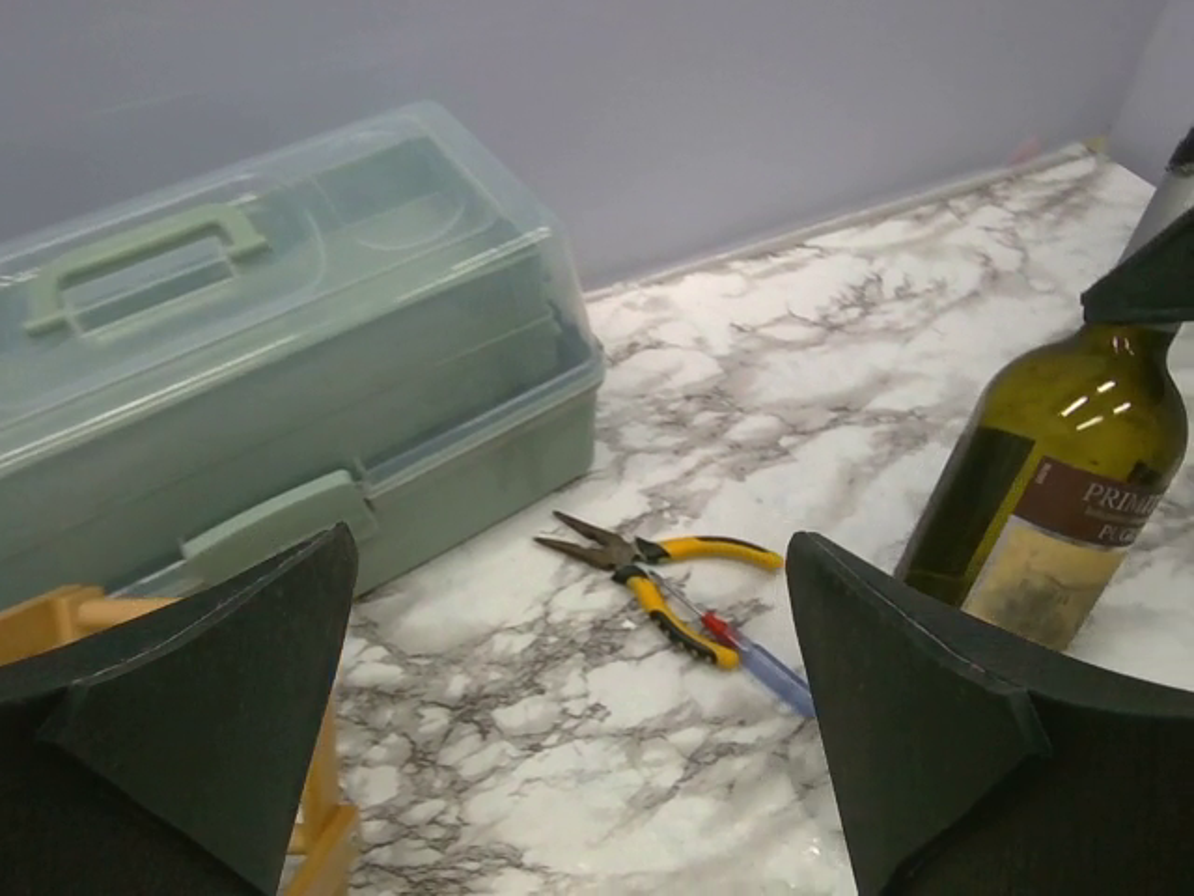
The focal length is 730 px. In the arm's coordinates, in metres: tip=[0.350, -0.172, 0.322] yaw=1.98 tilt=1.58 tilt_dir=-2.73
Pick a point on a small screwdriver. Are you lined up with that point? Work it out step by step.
Small screwdriver: at (756, 658)
Going straight down, the gripper lands at: (625, 870)
Error right in the image ≈ 0.081 m
Error up in the image ≈ 0.111 m
Image right, in the arm's axes = (cos(yaw), sin(yaw)) = (cos(1.98), sin(1.98)) = (-0.398, 0.917)
Image up, in the arm's axes = (-sin(yaw), cos(yaw)) = (-0.917, -0.398)
Move = error right × image right + error up × image up = 0.081 × (-0.398, 0.917) + 0.111 × (-0.917, -0.398) = (-0.134, 0.030) m
Goal = tip + move = (0.350, -0.172) + (-0.134, 0.030) = (0.216, -0.142) m
Length of the move = √((-0.134)² + 0.030²) = 0.137 m
Lined up (within 0.02 m)? 0.137 ≥ 0.02, so no
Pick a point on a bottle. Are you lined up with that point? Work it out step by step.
Bottle: at (1068, 456)
Going straight down, the gripper lands at: (625, 870)
Error right in the image ≈ 0.174 m
Error up in the image ≈ 0.092 m
Image right, in the arm's axes = (cos(yaw), sin(yaw)) = (cos(1.98), sin(1.98)) = (-0.398, 0.917)
Image up, in the arm's axes = (-sin(yaw), cos(yaw)) = (-0.917, -0.398)
Move = error right × image right + error up × image up = 0.174 × (-0.398, 0.917) + 0.092 × (-0.917, -0.398) = (-0.154, 0.123) m
Goal = tip + move = (0.350, -0.172) + (-0.154, 0.123) = (0.196, -0.049) m
Length of the move = √((-0.154)² + 0.123²) = 0.197 m
Lined up (within 0.02 m)? 0.197 ≥ 0.02, so no
